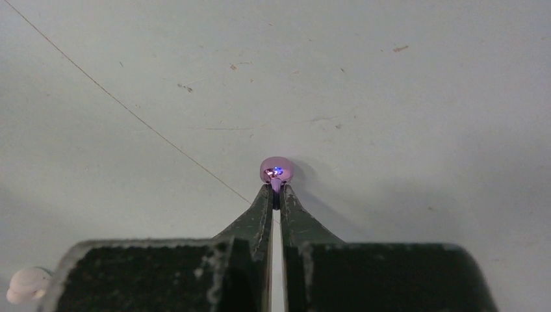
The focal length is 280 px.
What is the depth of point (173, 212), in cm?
17.2
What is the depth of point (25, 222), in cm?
16.7
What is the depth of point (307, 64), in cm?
13.9
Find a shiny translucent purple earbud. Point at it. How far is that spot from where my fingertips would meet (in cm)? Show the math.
Where the fingertips would meet: at (276, 189), depth ≈ 14.9 cm
Shiny translucent purple earbud: at (276, 167), depth ≈ 14.8 cm
Forward = object depth - fingertip depth = 14.8 - 14.9 = -0.1 cm
Right of the fingertips ≈ 0.0 cm
Down from the fingertips ≈ -1.2 cm
Total distance = √(forward² + right² + down²) = √((-0.1)² + 0.0² + (-1.2)²) = 1.2 cm
